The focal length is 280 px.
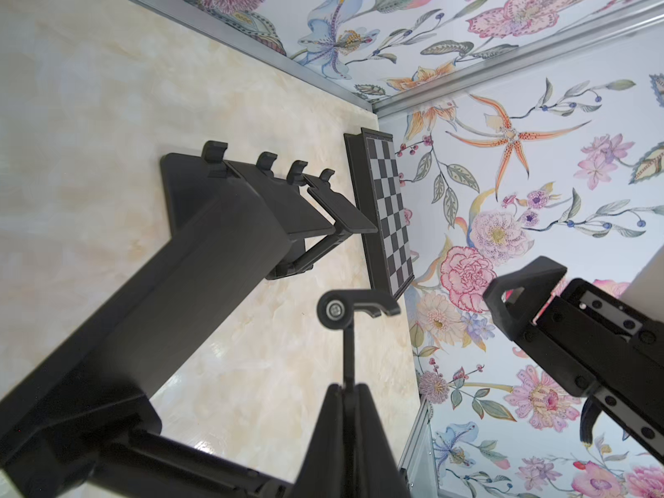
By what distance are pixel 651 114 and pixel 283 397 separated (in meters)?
0.738

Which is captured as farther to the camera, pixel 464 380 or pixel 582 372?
pixel 464 380

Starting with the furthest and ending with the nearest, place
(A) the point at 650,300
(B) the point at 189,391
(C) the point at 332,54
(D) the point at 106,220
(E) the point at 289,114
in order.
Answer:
(C) the point at 332,54, (E) the point at 289,114, (B) the point at 189,391, (D) the point at 106,220, (A) the point at 650,300

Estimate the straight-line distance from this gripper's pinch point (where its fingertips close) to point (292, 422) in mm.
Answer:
298

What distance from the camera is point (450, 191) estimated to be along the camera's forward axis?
2.135 feet

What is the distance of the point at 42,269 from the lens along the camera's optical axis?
0.183m

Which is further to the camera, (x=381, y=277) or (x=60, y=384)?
(x=381, y=277)

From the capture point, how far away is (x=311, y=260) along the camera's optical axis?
327 millimetres

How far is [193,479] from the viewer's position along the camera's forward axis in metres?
0.104

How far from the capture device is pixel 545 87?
20.42 inches

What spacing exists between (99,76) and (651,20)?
2.509 feet

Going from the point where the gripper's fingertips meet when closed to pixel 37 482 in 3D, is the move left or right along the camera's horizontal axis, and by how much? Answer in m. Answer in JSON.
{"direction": "left", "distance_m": 0.103}

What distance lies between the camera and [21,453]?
3.97 inches

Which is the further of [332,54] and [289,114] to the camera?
[332,54]

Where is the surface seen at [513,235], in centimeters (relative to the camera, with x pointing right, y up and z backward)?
(40.7, 2.9, -59.8)

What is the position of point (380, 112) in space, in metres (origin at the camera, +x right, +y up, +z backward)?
(0.121, 0.316, -0.677)

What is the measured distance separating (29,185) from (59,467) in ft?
0.525

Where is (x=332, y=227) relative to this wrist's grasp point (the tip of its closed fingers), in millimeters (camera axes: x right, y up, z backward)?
(-6, 66, -144)

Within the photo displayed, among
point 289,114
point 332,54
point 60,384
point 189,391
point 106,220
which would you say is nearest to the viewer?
point 60,384

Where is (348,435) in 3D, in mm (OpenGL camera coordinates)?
(5, -47, -76)

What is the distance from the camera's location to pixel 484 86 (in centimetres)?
57.4

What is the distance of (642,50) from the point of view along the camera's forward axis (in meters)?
0.440

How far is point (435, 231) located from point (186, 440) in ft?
2.017

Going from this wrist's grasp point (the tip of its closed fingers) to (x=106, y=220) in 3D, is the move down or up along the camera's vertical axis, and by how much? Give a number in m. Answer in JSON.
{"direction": "up", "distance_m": 0.068}

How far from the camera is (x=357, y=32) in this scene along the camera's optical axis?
38.7 centimetres

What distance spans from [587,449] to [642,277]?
0.700 m

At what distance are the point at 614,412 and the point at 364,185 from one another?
42.2 centimetres
